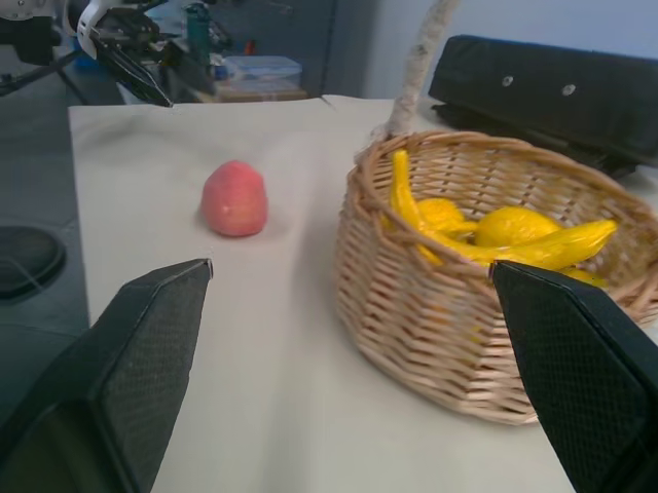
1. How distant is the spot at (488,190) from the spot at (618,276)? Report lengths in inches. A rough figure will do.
5
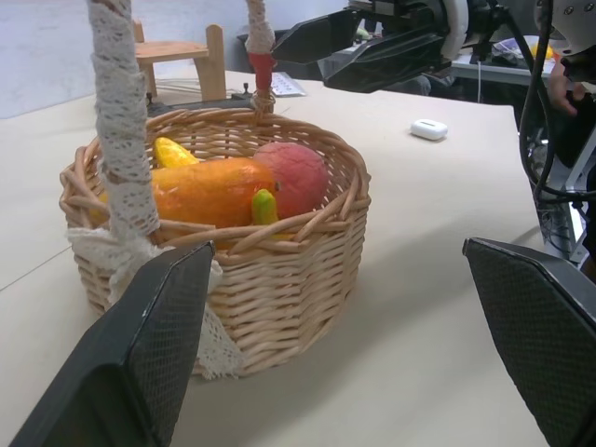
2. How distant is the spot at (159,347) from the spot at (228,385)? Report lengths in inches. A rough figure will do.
7
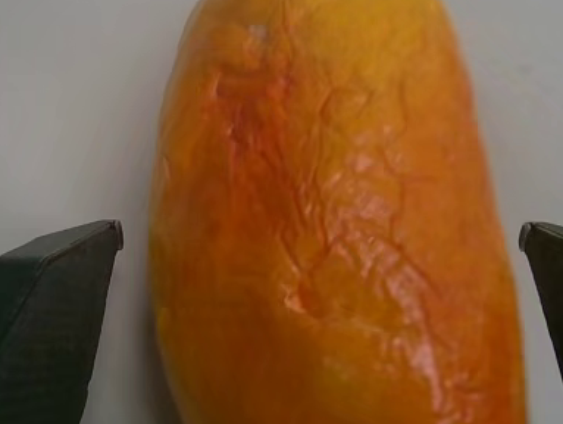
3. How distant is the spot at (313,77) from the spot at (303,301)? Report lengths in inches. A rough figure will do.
1
